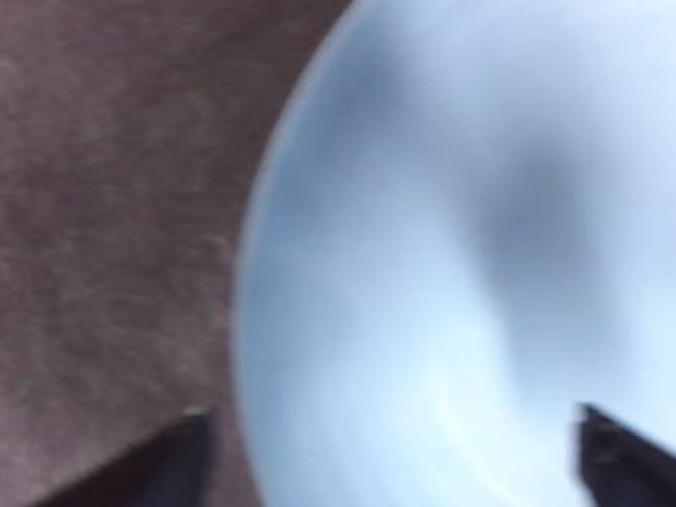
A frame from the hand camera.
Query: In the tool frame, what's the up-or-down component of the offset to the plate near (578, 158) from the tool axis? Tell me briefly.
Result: Target offset 39 mm up.
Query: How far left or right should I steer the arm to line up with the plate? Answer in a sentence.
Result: That's 45 mm right.
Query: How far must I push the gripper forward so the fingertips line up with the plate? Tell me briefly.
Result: Close to 60 mm.
